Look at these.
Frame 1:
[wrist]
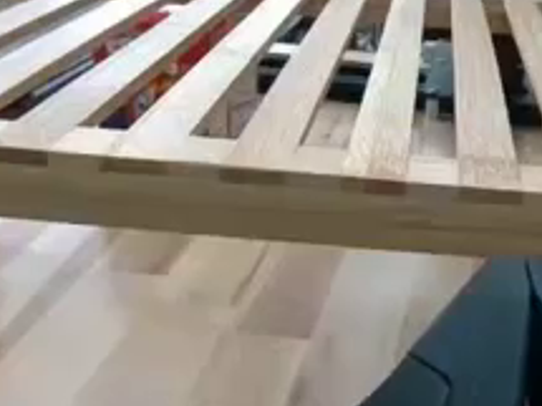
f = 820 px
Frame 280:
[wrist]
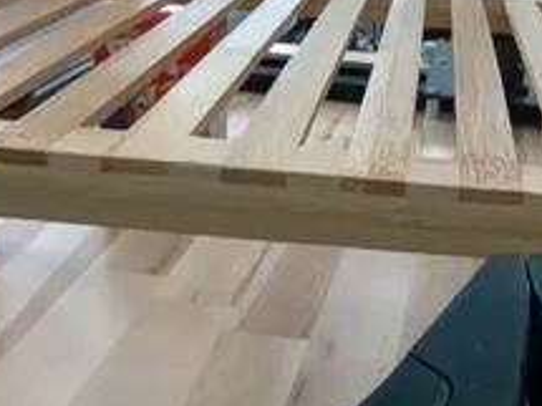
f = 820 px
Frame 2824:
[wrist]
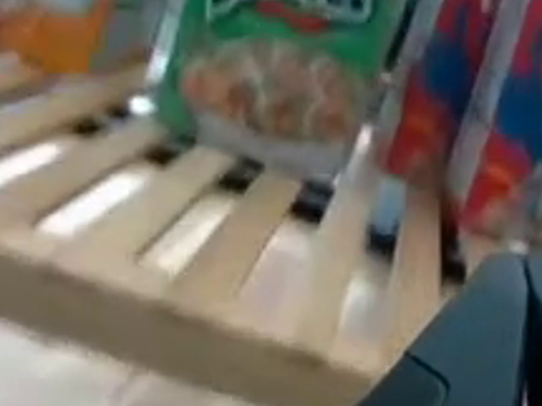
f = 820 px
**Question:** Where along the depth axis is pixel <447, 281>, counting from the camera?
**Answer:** Looks like 273 mm.

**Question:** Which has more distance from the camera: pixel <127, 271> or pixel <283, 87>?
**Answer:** Pixel <283, 87> is the farther one.

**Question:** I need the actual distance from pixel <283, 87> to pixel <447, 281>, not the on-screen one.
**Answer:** Around 97 mm.

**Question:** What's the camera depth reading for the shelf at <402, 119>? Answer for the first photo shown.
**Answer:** Estimated at 220 mm.

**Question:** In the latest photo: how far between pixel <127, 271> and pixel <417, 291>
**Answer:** Close to 86 mm.

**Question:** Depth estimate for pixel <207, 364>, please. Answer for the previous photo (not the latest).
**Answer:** 410 mm from the camera.

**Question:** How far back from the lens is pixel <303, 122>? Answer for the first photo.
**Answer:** The depth is 218 mm.

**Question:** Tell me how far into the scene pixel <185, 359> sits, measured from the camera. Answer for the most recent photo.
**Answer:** The camera is 203 mm from pixel <185, 359>.

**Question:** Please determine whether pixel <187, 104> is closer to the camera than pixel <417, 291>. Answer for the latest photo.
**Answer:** No

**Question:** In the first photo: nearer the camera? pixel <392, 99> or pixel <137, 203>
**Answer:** pixel <137, 203>

